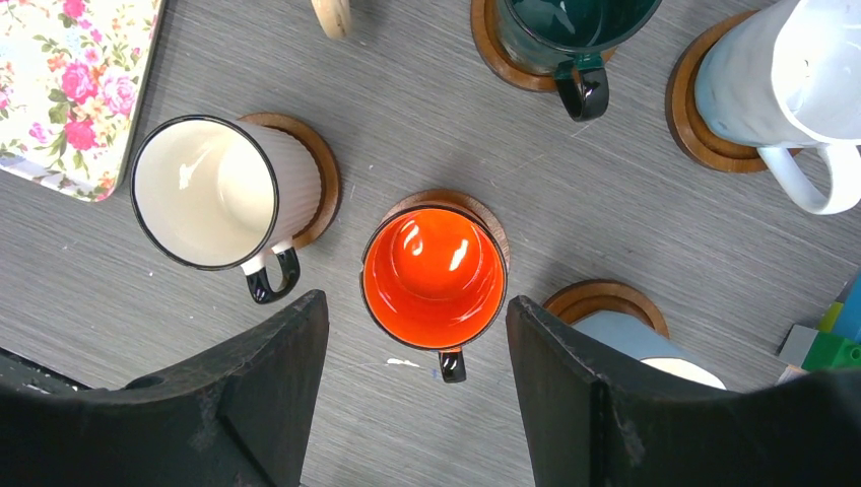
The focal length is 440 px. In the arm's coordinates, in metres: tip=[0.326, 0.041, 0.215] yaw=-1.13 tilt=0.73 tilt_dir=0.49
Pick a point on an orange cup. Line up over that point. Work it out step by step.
Orange cup: at (433, 276)
Going straight down, the gripper lands at: (430, 237)
Gap right in the picture: about 0.002 m
Gap up in the picture: about -0.031 m
Picture right, in the arm's axes = (cos(yaw), sin(yaw)) = (cos(-1.13), sin(-1.13)) = (0.427, -0.904)
Picture up, in the arm's axes = (-sin(yaw), cos(yaw)) = (0.904, 0.427)
Move = gap right * picture right + gap up * picture up = 0.002 * (0.427, -0.904) + (-0.031) * (0.904, 0.427) = (-0.027, -0.015) m
Target = tip + move = (0.326, 0.041) + (-0.027, -0.015) = (0.299, 0.026) m
Length of the move = sqrt((-0.027)^2 + (-0.015)^2) = 0.031 m
Lined up before moving (within 0.02 m)? 0.031 >= 0.02, so no
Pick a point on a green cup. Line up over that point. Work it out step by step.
Green cup: at (569, 24)
Going straight down, the gripper lands at: (430, 237)
Gap right in the picture: about 0.098 m
Gap up in the picture: about 0.151 m
Picture right, in the arm's axes = (cos(yaw), sin(yaw)) = (cos(-1.13), sin(-1.13)) = (0.427, -0.904)
Picture up, in the arm's axes = (-sin(yaw), cos(yaw)) = (0.904, 0.427)
Move = gap right * picture right + gap up * picture up = 0.098 * (0.427, -0.904) + 0.151 * (0.904, 0.427) = (0.178, -0.024) m
Target = tip + move = (0.326, 0.041) + (0.178, -0.024) = (0.504, 0.017) m
Length of the move = sqrt(0.178^2 + (-0.024)^2) = 0.180 m
Lined up before moving (within 0.02 m)? 0.180 >= 0.02, so no
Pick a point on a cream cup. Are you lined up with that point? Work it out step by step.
Cream cup: at (208, 205)
Going straight down, the gripper lands at: (430, 237)
Gap right in the picture: about -0.145 m
Gap up in the picture: about 0.028 m
Picture right, in the arm's axes = (cos(yaw), sin(yaw)) = (cos(-1.13), sin(-1.13)) = (0.427, -0.904)
Picture up, in the arm's axes = (-sin(yaw), cos(yaw)) = (0.904, 0.427)
Move = gap right * picture right + gap up * picture up = -0.145 * (0.427, -0.904) + 0.028 * (0.904, 0.427) = (-0.037, 0.143) m
Target = tip + move = (0.326, 0.041) + (-0.037, 0.143) = (0.289, 0.184) m
Length of the move = sqrt((-0.037)^2 + 0.143^2) = 0.148 m
Lined up (within 0.02 m)? 0.148 >= 0.02, so no
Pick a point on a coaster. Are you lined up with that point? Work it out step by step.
Coaster: at (317, 167)
Going straight down, the gripper lands at: (430, 237)
Gap right in the picture: about -0.086 m
Gap up in the picture: about 0.053 m
Picture right, in the arm's axes = (cos(yaw), sin(yaw)) = (cos(-1.13), sin(-1.13)) = (0.427, -0.904)
Picture up, in the arm's axes = (-sin(yaw), cos(yaw)) = (0.904, 0.427)
Move = gap right * picture right + gap up * picture up = -0.086 * (0.427, -0.904) + 0.053 * (0.904, 0.427) = (0.011, 0.100) m
Target = tip + move = (0.326, 0.041) + (0.011, 0.100) = (0.337, 0.141) m
Length of the move = sqrt(0.011^2 + 0.100^2) = 0.101 m
Lined up (within 0.02 m)? 0.101 >= 0.02, so no
